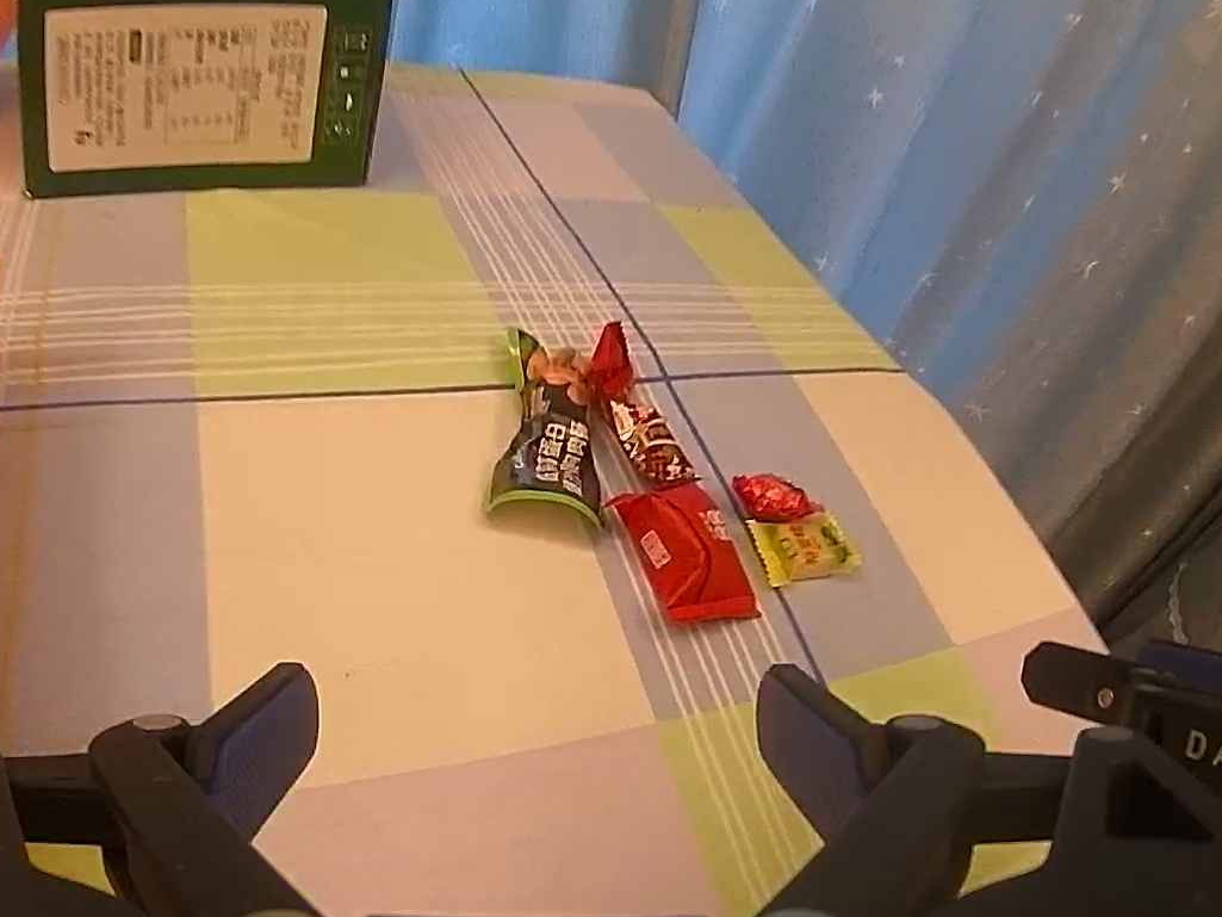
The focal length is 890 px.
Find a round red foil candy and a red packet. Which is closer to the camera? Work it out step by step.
Round red foil candy: pixel (764, 496), depth ≈ 36.6 cm
Red packet: pixel (678, 533), depth ≈ 33.2 cm
Depths: 33.2 < 36.6
Closer to the camera: red packet
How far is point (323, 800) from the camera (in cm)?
25.0
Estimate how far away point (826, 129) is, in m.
0.816
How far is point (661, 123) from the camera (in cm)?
69.1
